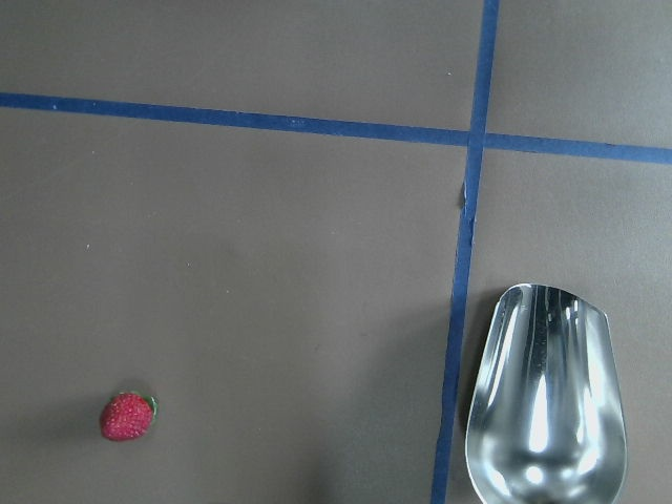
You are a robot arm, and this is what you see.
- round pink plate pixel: No round pink plate in this image
- range to the spot at pixel (x=96, y=231): 33.4 cm
- 3D distance between the spot at pixel (x=331, y=316) and the spot at pixel (x=44, y=427): 21.7 cm
- depth of the metal scoop: 31.0 cm
